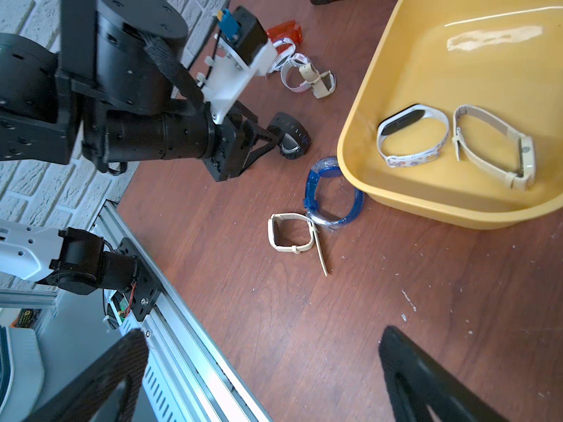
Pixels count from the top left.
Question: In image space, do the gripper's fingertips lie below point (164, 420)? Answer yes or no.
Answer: no

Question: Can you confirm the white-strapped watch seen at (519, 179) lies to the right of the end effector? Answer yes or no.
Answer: yes

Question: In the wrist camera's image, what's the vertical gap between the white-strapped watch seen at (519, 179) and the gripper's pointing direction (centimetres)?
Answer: 2.1 centimetres up

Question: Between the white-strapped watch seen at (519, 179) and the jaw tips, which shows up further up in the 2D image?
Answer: the white-strapped watch seen at (519, 179)

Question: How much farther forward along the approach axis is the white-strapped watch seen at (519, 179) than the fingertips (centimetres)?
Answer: approx. 12.1 centimetres

